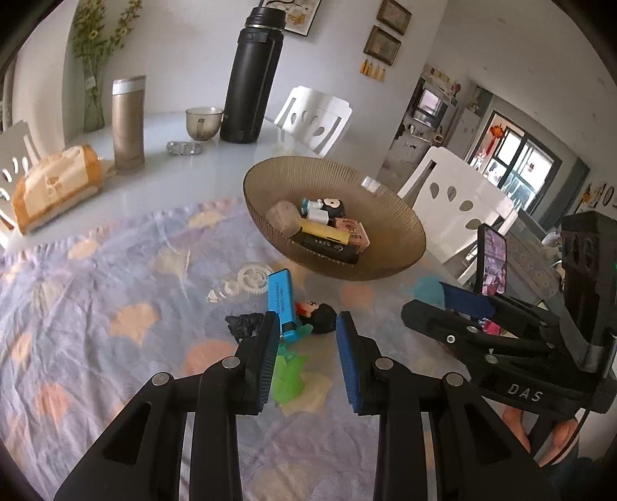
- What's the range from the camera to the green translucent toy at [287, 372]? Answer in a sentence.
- The distance from the camera to the green translucent toy at [287, 372] comes out to 17.8 centimetres.
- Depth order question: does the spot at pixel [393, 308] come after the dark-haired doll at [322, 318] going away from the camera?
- yes
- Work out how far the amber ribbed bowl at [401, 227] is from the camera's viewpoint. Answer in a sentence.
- The depth of the amber ribbed bowl at [401, 227] is 35.5 centimetres.
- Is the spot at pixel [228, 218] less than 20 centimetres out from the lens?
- no
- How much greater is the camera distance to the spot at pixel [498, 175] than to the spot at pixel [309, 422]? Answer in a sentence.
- In this image, the spot at pixel [498, 175] is behind the spot at pixel [309, 422] by roughly 354.3 centimetres.
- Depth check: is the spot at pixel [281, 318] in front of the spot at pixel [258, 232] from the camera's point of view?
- yes
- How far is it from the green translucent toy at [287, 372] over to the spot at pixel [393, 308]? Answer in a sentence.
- As the crow flies, the green translucent toy at [287, 372] to the spot at pixel [393, 308] is 17.5 centimetres.
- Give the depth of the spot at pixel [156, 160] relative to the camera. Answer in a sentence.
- The distance from the camera to the spot at pixel [156, 160] is 40.4 centimetres.
